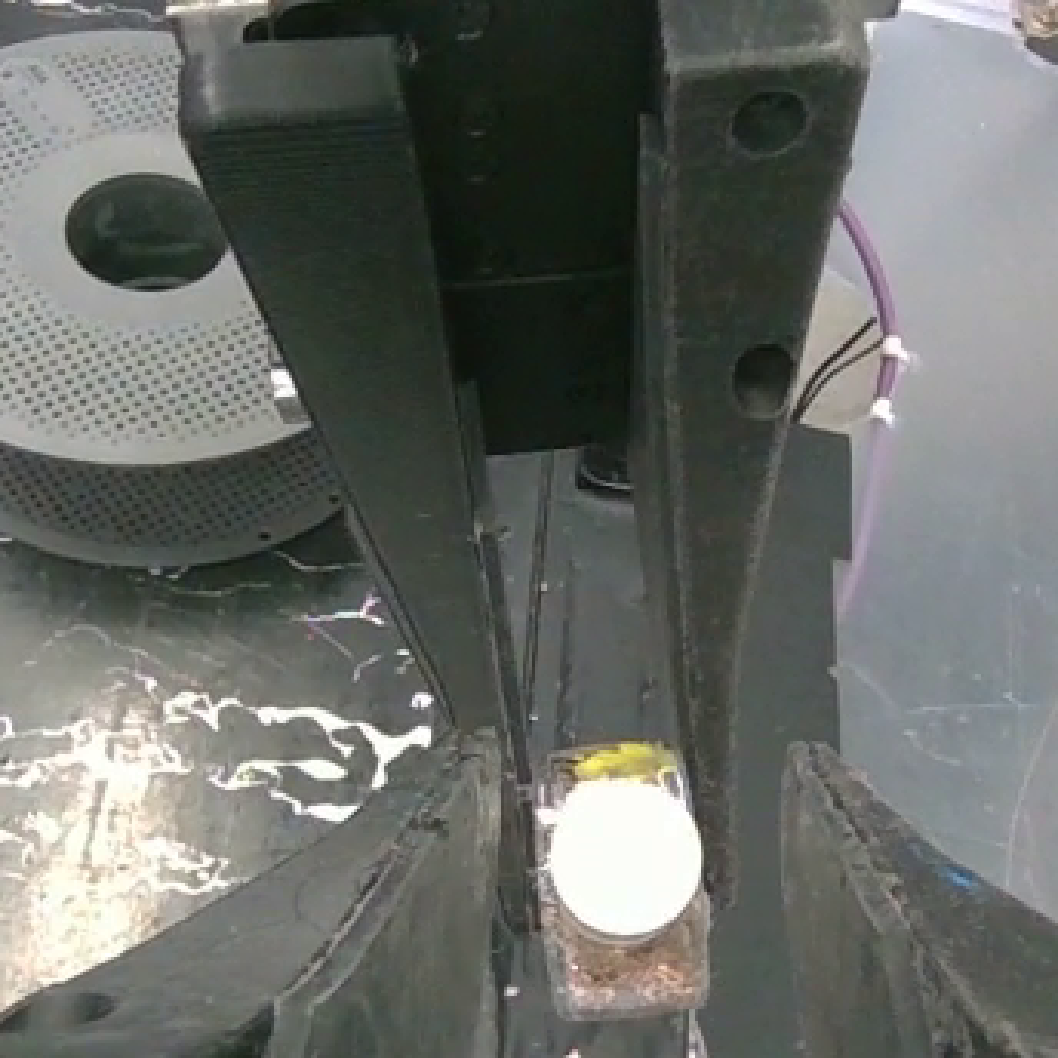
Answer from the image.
The grey perforated spool is how far from the camera? A rough figure will do. Say it as you would aloud.
Forty-four centimetres.
Is the white cap more than 3 centimetres wide, edge to edge?
No.
